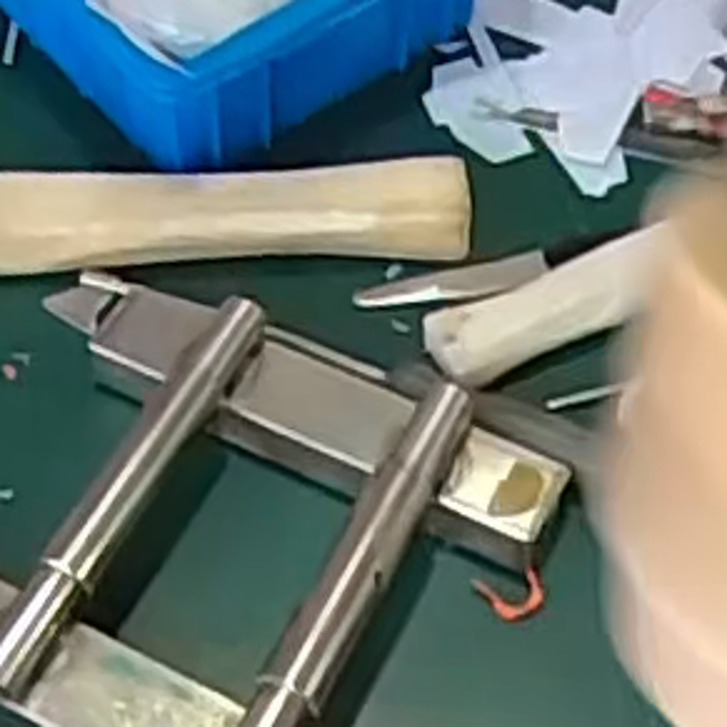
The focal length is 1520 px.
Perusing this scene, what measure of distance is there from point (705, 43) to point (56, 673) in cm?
42.9

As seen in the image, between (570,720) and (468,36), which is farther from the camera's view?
(468,36)

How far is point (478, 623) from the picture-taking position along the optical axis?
1.879ft

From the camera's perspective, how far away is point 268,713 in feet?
1.656

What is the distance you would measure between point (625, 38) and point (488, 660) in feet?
1.077

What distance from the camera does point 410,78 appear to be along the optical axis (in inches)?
28.64

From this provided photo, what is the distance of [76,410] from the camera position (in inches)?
24.58

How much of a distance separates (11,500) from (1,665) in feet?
0.325

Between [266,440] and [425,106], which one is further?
[425,106]

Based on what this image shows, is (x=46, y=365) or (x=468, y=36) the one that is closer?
(x=46, y=365)

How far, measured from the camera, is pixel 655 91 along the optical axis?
0.723m

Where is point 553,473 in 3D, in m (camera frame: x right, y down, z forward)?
(0.070, 0.040, 0.580)

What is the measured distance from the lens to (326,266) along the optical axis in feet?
2.171

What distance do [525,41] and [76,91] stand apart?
0.223 m

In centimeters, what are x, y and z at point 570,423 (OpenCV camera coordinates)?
(8.1, 2.3, 61.0)

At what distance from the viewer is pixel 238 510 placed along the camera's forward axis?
2.003 ft

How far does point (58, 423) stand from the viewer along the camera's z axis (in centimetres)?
62.2

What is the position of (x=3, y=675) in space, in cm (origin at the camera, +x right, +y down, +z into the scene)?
(-12.1, 10.4, 51.5)

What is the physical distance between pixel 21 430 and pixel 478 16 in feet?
1.021

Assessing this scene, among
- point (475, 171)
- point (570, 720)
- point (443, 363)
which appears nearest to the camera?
point (570, 720)

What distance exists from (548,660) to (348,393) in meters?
0.124

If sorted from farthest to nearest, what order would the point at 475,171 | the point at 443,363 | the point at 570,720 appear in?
the point at 475,171
the point at 443,363
the point at 570,720

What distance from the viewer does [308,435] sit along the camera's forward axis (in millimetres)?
587
